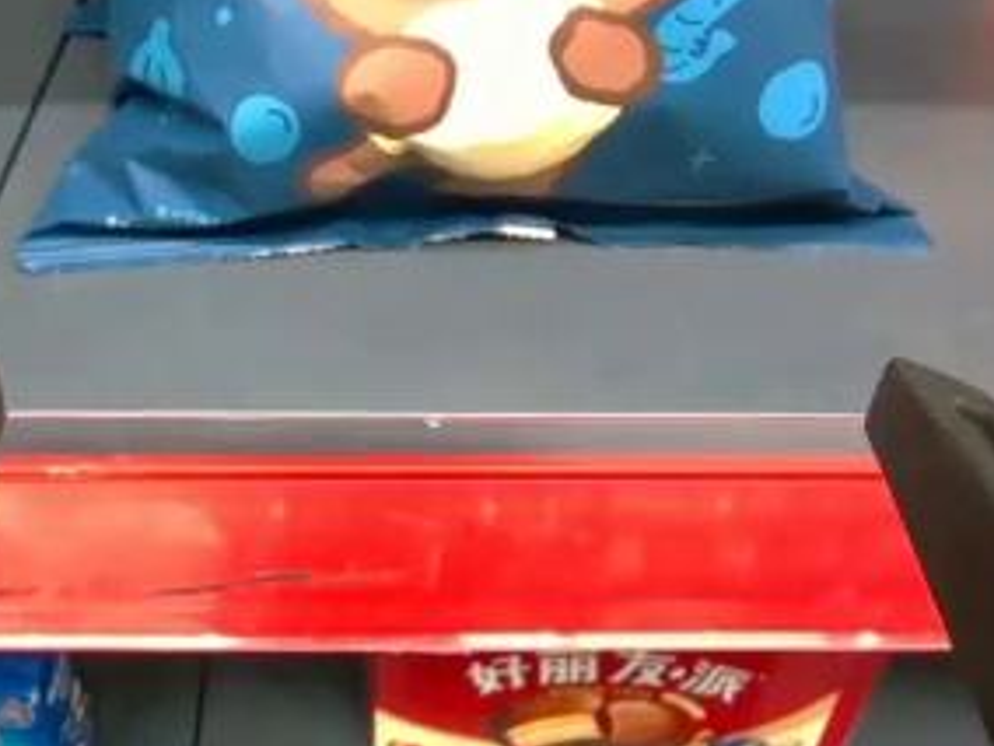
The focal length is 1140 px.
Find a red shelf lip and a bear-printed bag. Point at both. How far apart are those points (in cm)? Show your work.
Red shelf lip: pixel (152, 551), depth: about 22.7 cm
Bear-printed bag: pixel (474, 1), depth: about 22.7 cm
Difference across the image: about 12.7 cm
Depth difference = 22.7 - 22.7 = 0.0 cm
Total distance = sqrt(difference across the image^2 + depth difference^2) = sqrt(12.7^2 + 0.0^2) = 12.7 cm
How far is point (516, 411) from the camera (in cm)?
22.8
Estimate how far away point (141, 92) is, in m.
0.27
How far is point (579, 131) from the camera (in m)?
0.24
